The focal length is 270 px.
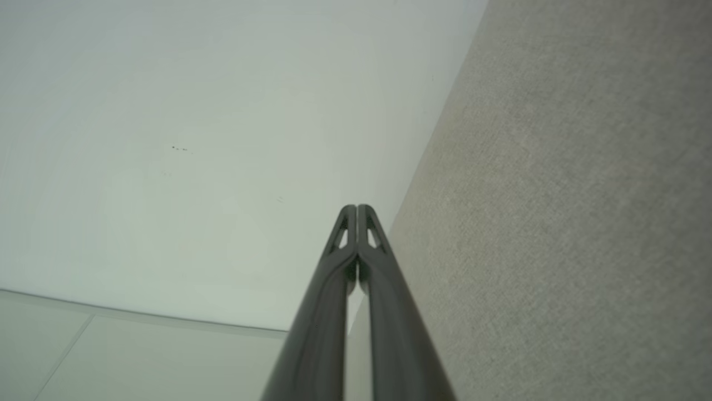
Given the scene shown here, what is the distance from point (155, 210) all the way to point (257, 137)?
1.134 feet

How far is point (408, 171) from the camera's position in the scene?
0.672m

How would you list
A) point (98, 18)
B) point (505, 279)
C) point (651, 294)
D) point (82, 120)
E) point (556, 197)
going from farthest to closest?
point (82, 120)
point (98, 18)
point (505, 279)
point (556, 197)
point (651, 294)

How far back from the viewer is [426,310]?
29.7 cm

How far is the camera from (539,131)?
19.4 centimetres

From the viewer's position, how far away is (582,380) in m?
0.137

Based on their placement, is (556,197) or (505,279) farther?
(505,279)

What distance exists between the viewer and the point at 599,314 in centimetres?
13.5

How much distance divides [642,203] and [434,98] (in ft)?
1.643

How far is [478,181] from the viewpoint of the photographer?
252mm

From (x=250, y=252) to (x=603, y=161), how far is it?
2.584ft

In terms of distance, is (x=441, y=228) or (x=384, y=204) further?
(x=384, y=204)

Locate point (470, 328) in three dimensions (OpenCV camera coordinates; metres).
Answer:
(0.099, 0.113, 0.224)

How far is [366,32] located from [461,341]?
52.7cm

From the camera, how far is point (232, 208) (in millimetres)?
691

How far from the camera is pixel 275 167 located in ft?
2.194

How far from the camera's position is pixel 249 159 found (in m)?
0.650

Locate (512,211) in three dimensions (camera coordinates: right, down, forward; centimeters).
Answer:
(12.1, 1.3, 20.4)

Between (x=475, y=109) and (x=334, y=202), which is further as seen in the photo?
(x=334, y=202)

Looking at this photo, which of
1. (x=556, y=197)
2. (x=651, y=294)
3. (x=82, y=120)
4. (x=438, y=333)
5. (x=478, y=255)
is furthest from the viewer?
(x=82, y=120)

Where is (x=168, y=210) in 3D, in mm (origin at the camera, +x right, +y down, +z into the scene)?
(-478, 40, 691)

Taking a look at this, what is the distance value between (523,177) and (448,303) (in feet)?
0.457

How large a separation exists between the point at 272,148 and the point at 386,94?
29.1cm
